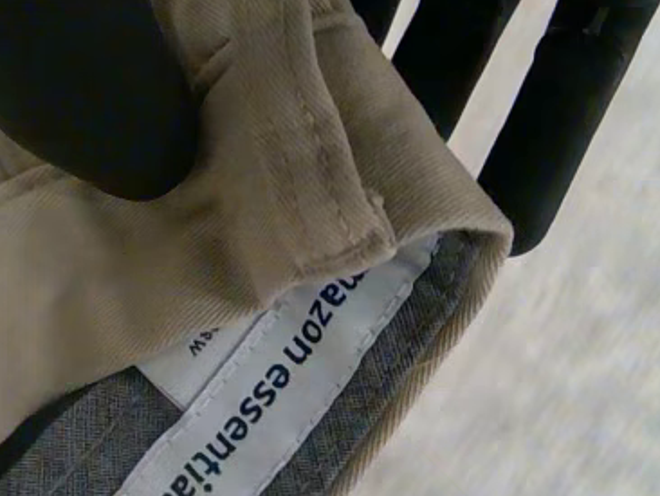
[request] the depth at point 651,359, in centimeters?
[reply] 53.7
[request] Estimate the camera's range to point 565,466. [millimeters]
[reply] 547
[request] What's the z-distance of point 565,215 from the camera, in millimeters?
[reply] 541
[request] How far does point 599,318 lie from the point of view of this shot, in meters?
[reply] 0.541
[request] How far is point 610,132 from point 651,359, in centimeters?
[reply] 17.0
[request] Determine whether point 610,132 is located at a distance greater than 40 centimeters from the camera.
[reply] Yes
